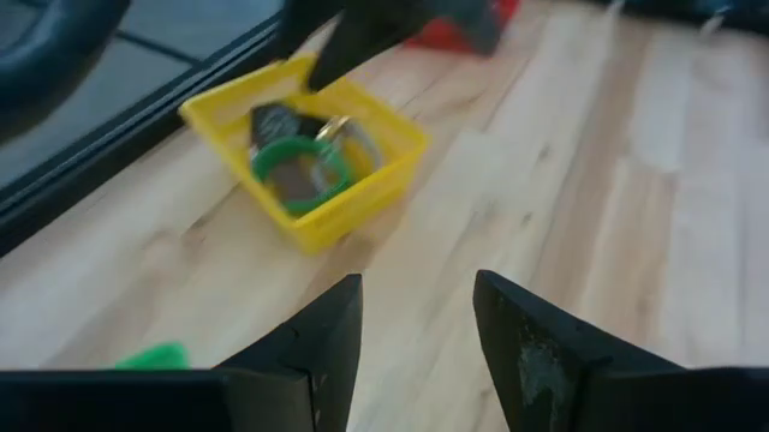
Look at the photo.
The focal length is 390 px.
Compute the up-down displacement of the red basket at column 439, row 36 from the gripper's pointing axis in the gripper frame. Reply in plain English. The tool-frame vertical offset from the gripper line to the red basket at column 439, row 36 comes out to 9.9 cm up.
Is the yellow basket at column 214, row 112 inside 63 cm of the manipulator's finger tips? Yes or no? Yes
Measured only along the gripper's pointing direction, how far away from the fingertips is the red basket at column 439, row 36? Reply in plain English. The along-axis distance from the fingertips to the red basket at column 439, row 36 works out to 36.9 cm.
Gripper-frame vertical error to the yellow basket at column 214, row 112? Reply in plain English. The up/down offset of the yellow basket at column 214, row 112 from the tool axis, in the end effector's frame, is 3.2 cm up.
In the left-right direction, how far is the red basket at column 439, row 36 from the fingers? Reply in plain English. Compared with the fingertips, the red basket at column 439, row 36 sits off to the side by 4.5 cm right.
